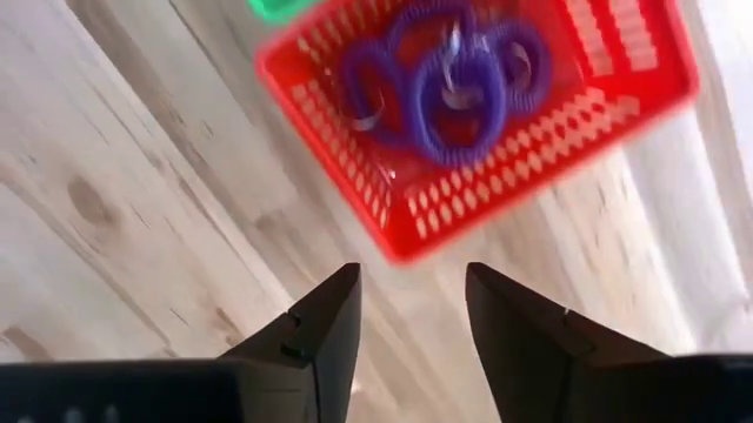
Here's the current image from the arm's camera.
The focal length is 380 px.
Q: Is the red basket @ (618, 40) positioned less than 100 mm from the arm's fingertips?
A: no
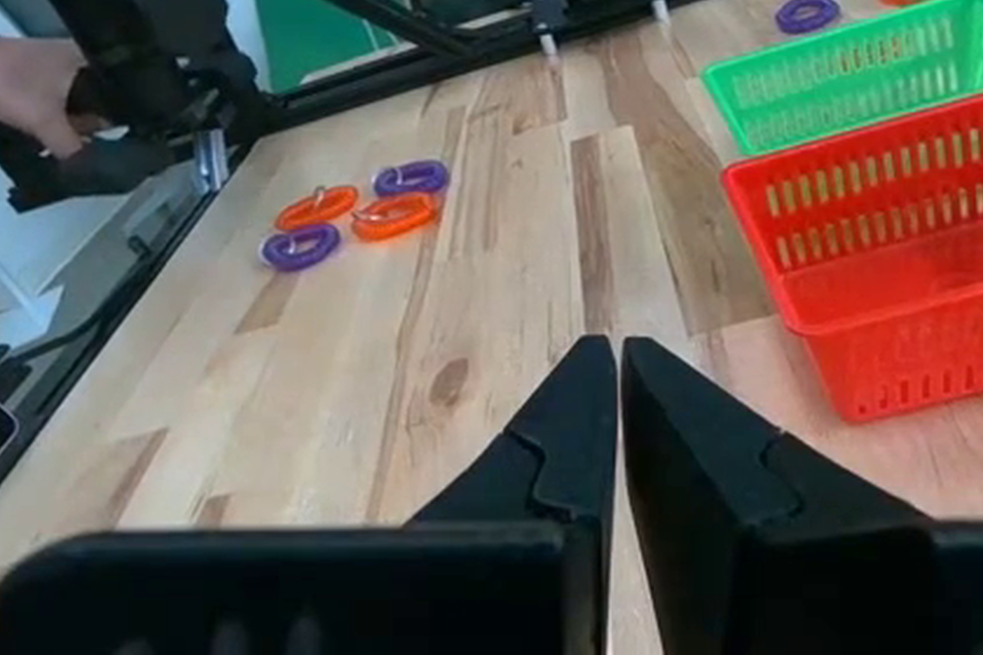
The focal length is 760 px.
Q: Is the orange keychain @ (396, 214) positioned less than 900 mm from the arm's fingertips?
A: yes
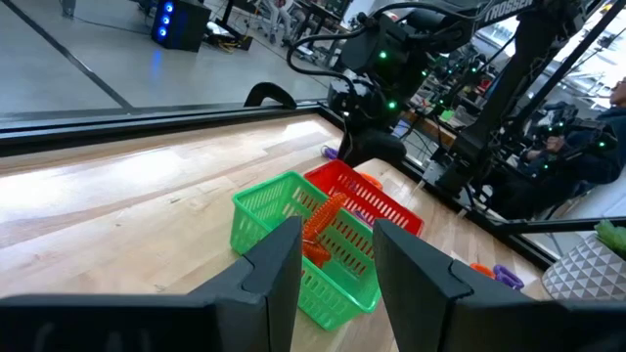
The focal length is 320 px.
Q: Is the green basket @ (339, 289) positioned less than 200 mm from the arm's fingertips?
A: yes
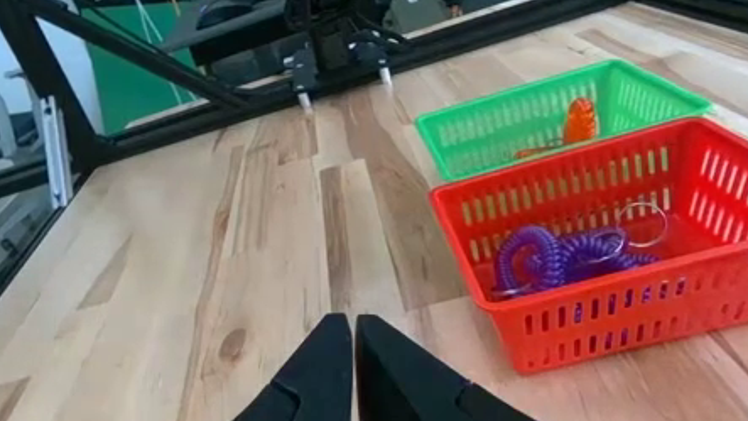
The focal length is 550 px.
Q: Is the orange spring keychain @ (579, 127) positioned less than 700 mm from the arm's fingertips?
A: yes
